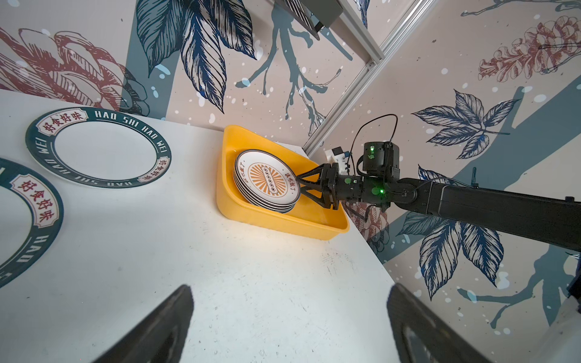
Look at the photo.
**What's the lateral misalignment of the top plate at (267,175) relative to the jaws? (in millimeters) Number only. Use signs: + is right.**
-51

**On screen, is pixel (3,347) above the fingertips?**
no

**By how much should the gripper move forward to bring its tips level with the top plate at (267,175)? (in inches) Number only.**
16.3

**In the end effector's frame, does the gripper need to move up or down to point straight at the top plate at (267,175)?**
down

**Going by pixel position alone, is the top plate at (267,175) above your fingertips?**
yes

